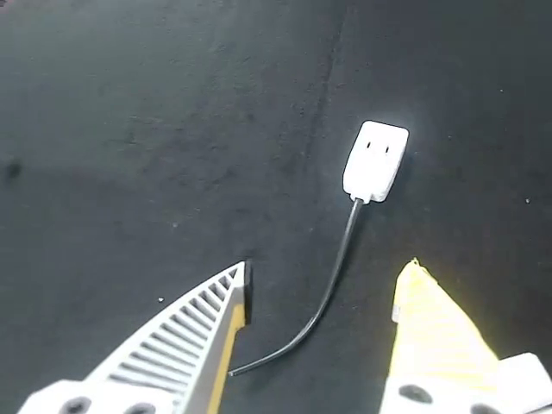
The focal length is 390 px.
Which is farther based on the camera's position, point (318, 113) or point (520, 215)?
point (318, 113)

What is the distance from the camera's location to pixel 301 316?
0.22 metres

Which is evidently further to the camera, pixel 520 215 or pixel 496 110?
pixel 496 110

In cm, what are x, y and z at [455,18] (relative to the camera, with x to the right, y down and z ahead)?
(14.1, -13.7, 29.4)

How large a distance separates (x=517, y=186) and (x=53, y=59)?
36.5 centimetres

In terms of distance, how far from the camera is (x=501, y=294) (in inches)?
8.43

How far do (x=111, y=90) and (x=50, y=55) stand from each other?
79mm

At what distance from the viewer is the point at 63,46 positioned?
34.2 centimetres

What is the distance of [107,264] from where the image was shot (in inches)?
10.02

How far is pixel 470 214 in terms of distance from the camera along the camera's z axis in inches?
9.19

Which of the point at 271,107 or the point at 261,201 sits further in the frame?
the point at 271,107

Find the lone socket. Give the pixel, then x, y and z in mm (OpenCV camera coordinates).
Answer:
(375, 159), at (67, -26, 240)

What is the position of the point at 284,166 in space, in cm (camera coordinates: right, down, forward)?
(1.2, -2.3, 26.3)

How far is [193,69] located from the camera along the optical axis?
1.011 ft

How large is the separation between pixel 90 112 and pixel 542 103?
319 millimetres

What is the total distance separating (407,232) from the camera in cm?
23.5

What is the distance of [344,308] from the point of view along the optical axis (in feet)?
0.73

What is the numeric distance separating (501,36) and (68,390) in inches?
13.04
